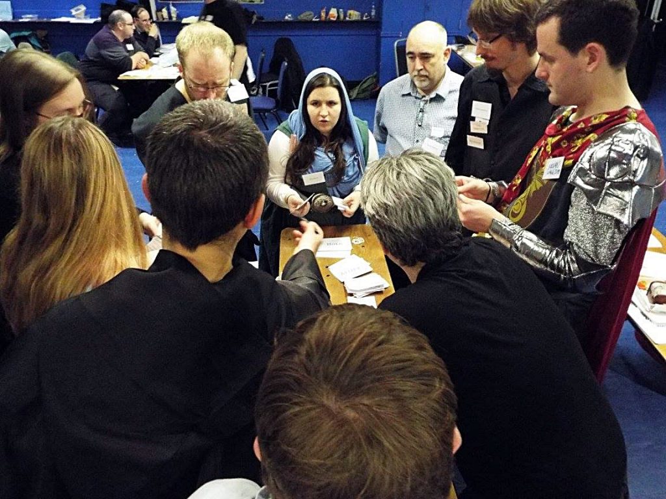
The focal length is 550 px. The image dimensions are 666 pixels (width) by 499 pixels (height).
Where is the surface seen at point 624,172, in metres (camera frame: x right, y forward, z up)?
(0.85, 1.60, 0.22)

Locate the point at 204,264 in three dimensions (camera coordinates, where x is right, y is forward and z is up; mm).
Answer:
(-272, 1162, -32)

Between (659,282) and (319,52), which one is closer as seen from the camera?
(659,282)

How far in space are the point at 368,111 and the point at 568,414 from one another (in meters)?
6.82

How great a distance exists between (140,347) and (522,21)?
77.7 inches

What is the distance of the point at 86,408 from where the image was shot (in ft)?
3.48

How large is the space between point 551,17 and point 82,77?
1.87 metres

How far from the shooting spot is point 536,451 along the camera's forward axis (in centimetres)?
141

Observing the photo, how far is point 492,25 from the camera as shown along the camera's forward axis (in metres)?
2.26

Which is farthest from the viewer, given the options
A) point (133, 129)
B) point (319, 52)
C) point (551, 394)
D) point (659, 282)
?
point (319, 52)

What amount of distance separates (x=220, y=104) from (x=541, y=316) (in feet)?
3.11

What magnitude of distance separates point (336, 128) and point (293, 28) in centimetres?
635

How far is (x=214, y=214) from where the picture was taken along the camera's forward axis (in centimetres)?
115

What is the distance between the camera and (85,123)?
1.53 meters

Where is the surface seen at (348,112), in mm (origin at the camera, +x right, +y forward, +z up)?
(82, 2842, 711)

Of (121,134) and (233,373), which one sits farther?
(121,134)

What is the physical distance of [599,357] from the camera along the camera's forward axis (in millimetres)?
2102

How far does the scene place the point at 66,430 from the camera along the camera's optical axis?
107 centimetres

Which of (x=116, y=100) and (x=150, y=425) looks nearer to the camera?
(x=150, y=425)

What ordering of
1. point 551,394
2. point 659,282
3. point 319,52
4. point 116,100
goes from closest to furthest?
point 551,394 < point 659,282 < point 116,100 < point 319,52

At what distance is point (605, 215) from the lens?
1.62 m

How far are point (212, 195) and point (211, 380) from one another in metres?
0.39

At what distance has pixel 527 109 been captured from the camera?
243 cm
